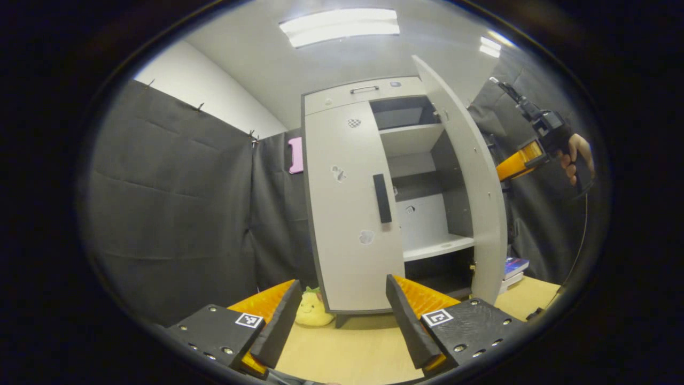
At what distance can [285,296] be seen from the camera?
0.322 ft

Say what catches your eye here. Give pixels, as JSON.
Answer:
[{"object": "table", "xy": [352, 347]}, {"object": "black handle", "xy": [381, 198]}, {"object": "shelves", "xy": [435, 247]}, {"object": "grey shoe cabinet", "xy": [363, 93]}, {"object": "yellow plush toy", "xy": [310, 309]}]

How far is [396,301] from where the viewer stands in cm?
9.8

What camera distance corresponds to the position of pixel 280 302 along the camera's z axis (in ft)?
0.291

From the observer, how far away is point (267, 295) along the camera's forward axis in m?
0.095
